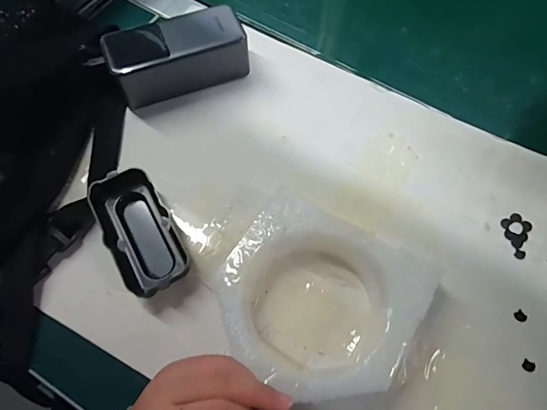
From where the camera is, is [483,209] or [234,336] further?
[483,209]

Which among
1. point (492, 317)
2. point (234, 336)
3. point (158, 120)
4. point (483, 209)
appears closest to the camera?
point (234, 336)

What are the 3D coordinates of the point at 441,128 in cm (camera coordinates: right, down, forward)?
(17.0, -7.6, 38.0)

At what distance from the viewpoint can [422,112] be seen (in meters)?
0.385

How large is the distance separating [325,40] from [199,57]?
2.296 feet

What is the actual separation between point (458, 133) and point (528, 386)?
23.5 centimetres

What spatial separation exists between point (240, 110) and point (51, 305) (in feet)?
0.801

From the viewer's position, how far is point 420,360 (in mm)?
289

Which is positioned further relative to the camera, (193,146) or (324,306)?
(193,146)

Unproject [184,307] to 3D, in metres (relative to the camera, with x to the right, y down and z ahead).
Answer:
(-0.073, 0.085, 0.317)

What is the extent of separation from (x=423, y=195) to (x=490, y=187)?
6.7 centimetres

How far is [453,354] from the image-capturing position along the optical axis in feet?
0.959

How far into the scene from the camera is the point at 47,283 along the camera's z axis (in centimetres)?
32.1

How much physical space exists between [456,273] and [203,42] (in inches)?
12.27

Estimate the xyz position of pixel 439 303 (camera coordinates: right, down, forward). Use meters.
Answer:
(0.140, 0.083, 0.311)

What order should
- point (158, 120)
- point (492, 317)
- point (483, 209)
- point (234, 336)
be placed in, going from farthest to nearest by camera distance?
1. point (158, 120)
2. point (483, 209)
3. point (492, 317)
4. point (234, 336)

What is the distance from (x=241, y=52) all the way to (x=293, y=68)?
6.4 centimetres

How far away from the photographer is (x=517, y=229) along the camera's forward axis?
0.336 meters

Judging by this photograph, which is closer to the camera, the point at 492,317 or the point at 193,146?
the point at 492,317

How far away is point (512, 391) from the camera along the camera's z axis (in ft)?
0.922

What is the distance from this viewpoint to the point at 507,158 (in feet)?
1.196

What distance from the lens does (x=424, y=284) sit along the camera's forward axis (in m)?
0.282

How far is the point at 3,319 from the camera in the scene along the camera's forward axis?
30.9 centimetres
